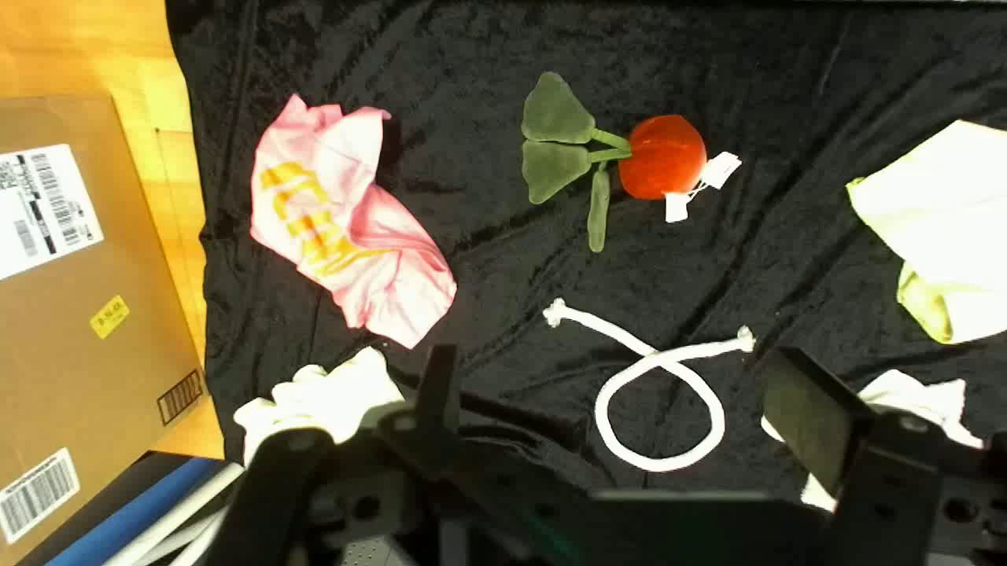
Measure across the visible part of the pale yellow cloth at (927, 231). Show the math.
True span ~ 18.2 cm
Edge pixels: (927, 140), (927, 332)
Span in the image = 332 - 140 = 192 px
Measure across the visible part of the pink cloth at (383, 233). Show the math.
True span ~ 26.5 cm
Edge pixels: (269, 127), (452, 297)
Span in the image = sqrt((452 - 269)**2 + (297 - 127)**2) = 250 px
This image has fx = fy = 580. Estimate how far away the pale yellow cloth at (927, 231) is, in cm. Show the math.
Depth = focal length * true span / span in the image = 580 * 18.2 / 192 = 55.0 cm
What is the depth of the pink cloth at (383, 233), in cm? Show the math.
Depth = focal length * true span / span in the image = 580 * 26.5 / 250 = 61.5 cm
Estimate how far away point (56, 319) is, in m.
0.56
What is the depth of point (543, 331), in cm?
66.9
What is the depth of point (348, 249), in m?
0.64
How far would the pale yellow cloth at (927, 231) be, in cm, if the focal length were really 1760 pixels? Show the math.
Depth = focal length * true span / span in the image = 1760 * 18.2 / 192 = 166.8 cm
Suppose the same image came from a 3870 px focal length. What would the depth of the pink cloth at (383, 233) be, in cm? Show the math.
Depth = focal length * true span / span in the image = 3870 * 26.5 / 250 = 410.2 cm
